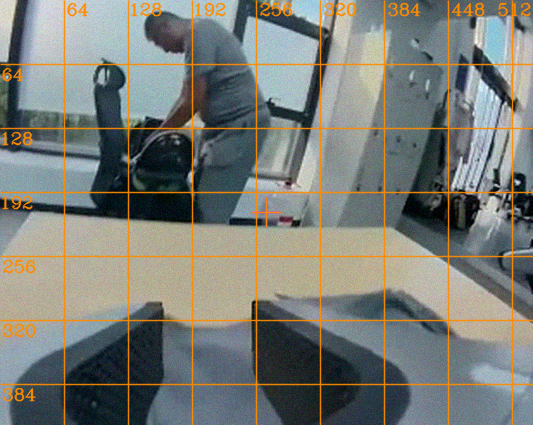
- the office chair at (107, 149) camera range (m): 1.08
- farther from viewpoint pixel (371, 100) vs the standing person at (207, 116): pixel (371, 100)
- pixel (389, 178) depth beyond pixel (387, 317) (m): 1.83
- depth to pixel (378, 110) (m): 1.84
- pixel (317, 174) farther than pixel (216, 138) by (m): 1.12
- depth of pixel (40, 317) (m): 0.22
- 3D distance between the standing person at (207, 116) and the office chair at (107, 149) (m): 0.53
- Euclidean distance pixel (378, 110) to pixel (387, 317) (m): 1.83
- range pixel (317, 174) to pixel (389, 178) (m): 0.61
